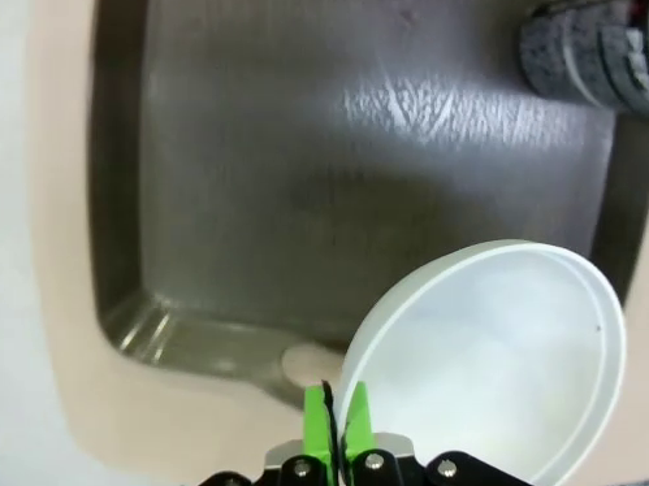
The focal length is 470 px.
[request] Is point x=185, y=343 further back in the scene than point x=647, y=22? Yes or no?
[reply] yes
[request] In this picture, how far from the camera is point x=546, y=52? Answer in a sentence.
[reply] That's 17.4 cm.
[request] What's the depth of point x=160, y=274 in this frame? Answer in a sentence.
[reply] It's 24.8 cm away.
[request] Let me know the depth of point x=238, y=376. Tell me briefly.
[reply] 24.0 cm, roughly.
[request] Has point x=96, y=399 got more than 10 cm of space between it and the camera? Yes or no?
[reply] yes
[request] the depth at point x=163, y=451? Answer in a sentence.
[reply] The camera is 29.0 cm from point x=163, y=451.
